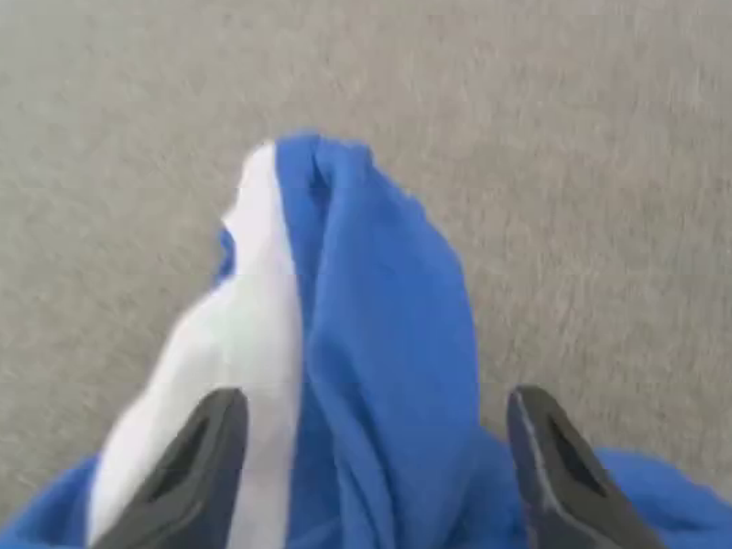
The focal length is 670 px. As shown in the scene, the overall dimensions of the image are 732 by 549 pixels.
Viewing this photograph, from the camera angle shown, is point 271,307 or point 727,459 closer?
point 271,307

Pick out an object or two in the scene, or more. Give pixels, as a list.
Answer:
- garment (378, 383)

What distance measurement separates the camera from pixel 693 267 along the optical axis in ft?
0.616

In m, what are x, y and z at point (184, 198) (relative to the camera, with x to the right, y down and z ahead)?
(-0.055, -0.023, 0.207)

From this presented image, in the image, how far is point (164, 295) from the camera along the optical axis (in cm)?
18.7

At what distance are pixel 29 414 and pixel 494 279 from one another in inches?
4.98

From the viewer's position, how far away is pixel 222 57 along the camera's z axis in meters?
0.246

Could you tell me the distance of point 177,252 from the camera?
19.5 cm

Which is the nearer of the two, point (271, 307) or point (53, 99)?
point (271, 307)

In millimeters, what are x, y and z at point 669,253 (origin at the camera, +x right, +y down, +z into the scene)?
(88, -6, 190)

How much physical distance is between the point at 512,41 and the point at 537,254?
0.096m

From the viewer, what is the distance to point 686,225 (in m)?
0.196

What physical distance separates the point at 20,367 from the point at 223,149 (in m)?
0.089

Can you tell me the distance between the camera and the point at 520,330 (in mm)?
175

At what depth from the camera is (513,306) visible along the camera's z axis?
0.180 m

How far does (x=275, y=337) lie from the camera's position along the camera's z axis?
0.393 ft
